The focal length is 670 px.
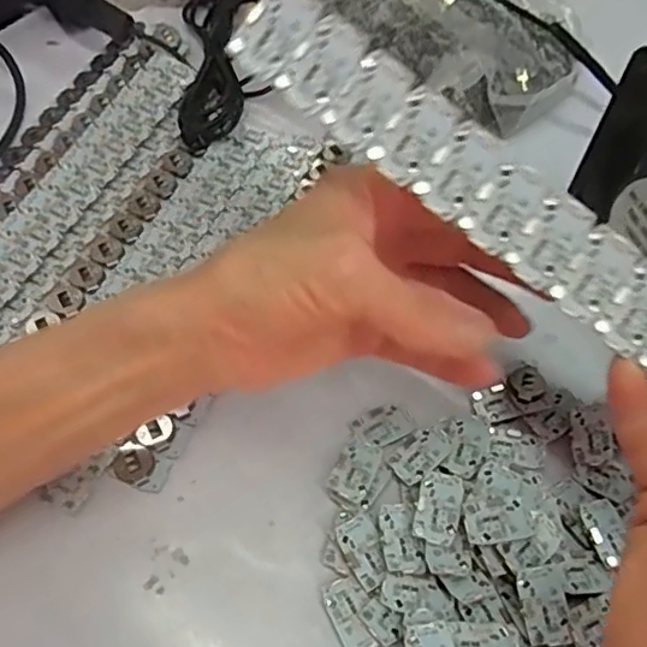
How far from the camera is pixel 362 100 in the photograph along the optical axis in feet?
0.718

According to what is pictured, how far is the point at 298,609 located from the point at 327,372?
11.1 cm

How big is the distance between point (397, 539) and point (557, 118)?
0.293 metres

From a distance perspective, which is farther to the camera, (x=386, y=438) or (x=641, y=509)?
(x=386, y=438)

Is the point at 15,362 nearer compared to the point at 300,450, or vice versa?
the point at 15,362

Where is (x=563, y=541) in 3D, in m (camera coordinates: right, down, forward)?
(0.100, 0.091, 0.272)

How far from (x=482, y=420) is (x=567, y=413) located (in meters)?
0.042

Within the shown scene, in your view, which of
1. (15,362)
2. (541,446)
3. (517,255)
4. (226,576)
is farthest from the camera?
(541,446)

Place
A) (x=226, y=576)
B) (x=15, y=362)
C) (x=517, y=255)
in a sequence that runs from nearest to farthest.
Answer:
(x=517, y=255) → (x=15, y=362) → (x=226, y=576)

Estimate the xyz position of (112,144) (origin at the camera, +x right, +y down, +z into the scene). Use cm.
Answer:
(-12.1, -10.1, 39.8)

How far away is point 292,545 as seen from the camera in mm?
279

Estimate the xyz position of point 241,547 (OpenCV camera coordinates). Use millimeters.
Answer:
(-35, 96, 278)

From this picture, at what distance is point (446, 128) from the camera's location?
0.219 meters

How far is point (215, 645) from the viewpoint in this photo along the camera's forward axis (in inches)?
10.11

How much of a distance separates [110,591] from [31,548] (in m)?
0.038

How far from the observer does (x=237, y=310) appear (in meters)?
0.221

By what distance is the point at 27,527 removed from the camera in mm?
275

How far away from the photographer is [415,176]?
0.218 meters

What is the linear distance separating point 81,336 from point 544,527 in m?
0.197

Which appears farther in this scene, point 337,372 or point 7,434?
point 337,372

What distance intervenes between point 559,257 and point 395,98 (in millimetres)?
72

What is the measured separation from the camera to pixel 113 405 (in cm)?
24.3

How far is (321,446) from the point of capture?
30.4 centimetres
